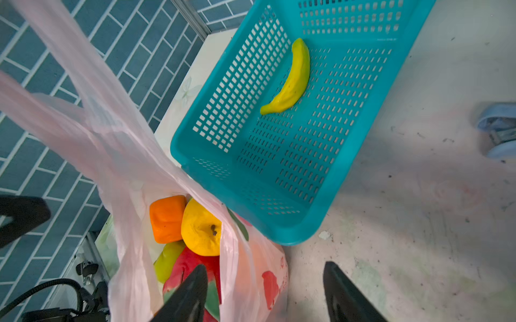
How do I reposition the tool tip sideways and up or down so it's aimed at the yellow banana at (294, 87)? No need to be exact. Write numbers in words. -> Right six centimetres and up six centimetres
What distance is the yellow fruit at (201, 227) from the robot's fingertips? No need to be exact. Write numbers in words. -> Fourteen centimetres
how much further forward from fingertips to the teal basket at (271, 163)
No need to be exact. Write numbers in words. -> Twenty-two centimetres
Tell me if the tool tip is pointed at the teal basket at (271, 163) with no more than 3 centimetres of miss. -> No
